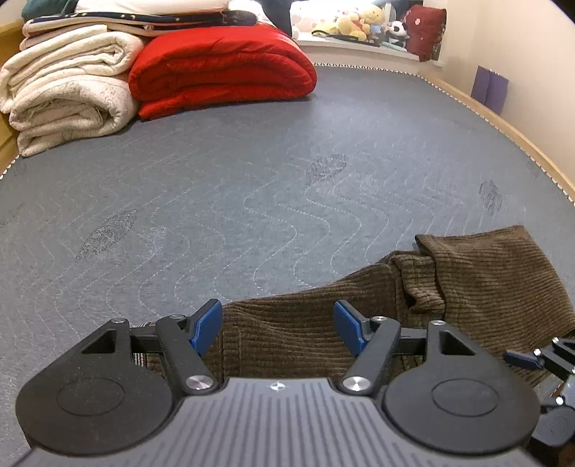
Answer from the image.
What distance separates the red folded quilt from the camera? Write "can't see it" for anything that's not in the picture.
67.7 cm
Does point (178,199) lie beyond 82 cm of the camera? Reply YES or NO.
NO
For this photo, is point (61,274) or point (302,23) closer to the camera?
point (61,274)
